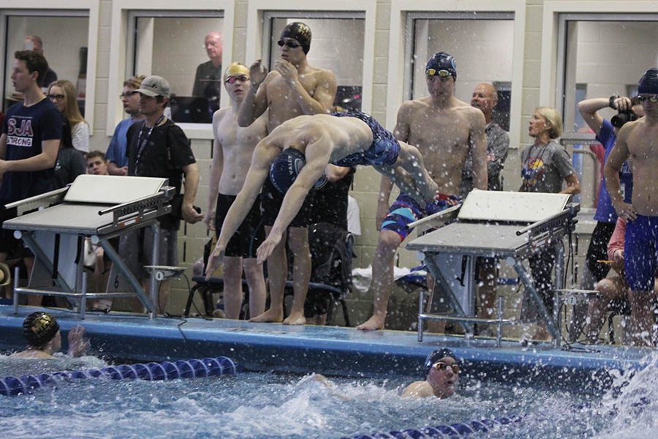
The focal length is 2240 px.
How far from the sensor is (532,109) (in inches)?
720

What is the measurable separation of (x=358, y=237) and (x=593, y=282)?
4.06 metres

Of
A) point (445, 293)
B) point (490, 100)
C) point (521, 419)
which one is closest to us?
point (521, 419)

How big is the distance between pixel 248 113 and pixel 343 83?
17.1 feet

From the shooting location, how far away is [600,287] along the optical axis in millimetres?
14400

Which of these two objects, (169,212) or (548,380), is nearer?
(548,380)

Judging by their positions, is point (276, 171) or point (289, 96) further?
point (289, 96)

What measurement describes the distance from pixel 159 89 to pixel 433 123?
2210 mm

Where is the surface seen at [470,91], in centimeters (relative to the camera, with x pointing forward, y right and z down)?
(1920, 121, -110)

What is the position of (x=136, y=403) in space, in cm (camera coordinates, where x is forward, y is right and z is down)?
(1101, -95, 91)

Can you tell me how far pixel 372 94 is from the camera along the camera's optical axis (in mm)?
19138

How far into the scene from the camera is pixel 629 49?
1854 cm

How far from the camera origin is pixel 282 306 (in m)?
14.8

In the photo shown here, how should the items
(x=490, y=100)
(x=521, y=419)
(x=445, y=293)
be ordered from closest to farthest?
(x=521, y=419) → (x=445, y=293) → (x=490, y=100)

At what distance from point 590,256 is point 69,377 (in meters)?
4.65

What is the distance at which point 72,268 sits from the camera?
1478 centimetres

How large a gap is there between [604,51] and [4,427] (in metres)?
9.95

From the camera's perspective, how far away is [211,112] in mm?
20276

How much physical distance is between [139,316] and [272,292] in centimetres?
95

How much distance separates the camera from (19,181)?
16.1 m

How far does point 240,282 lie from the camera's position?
1545 centimetres

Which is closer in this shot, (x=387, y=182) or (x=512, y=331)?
(x=387, y=182)

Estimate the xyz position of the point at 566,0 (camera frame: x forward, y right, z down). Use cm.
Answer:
(1815, 193, -178)
